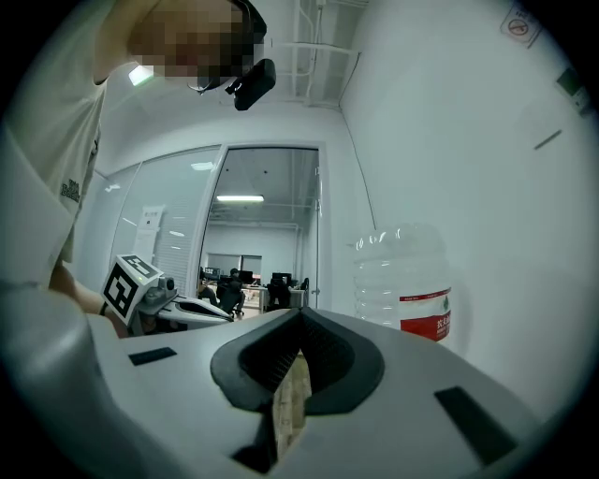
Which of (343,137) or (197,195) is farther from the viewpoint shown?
(343,137)

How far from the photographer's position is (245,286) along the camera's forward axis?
4056 mm

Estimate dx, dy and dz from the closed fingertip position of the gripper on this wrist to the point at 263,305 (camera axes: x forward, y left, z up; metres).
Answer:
(3.894, 1.084, -1.937)

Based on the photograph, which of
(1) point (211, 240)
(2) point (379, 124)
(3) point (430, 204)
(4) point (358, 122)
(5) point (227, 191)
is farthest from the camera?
(1) point (211, 240)

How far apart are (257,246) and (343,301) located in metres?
4.093

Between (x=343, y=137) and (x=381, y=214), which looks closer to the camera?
(x=381, y=214)

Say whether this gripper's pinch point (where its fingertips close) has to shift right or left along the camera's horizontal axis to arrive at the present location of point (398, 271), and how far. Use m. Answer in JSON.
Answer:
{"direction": "right", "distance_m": 0.195}

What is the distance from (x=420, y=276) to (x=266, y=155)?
349.8 cm

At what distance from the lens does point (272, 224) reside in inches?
179.10

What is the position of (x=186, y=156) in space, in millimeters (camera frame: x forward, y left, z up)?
(1124, 1179, 870)

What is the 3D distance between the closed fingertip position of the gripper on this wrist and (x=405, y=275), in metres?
0.238

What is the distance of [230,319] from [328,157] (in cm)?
129.3

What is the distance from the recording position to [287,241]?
4.672 m

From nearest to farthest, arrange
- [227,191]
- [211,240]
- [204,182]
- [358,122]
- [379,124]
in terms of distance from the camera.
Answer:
[379,124] → [358,122] → [204,182] → [227,191] → [211,240]

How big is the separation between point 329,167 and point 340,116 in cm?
86.3

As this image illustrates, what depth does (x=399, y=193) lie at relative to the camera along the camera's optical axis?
0.550 meters

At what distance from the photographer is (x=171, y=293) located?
175mm

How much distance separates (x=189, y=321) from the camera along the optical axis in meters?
0.141

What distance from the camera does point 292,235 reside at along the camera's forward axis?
472.0 centimetres

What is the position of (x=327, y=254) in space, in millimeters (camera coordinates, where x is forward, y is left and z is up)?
(918, -181, -100)

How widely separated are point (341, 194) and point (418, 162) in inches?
24.77

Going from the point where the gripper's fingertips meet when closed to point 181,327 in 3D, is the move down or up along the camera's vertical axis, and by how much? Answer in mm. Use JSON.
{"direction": "down", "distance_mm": 61}

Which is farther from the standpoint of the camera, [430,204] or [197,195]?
[197,195]

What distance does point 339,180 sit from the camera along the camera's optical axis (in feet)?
3.464

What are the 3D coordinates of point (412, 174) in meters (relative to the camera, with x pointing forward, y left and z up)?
(0.461, -0.462, 0.268)

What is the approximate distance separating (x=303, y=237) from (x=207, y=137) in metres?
3.837

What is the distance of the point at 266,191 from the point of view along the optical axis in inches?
151.41
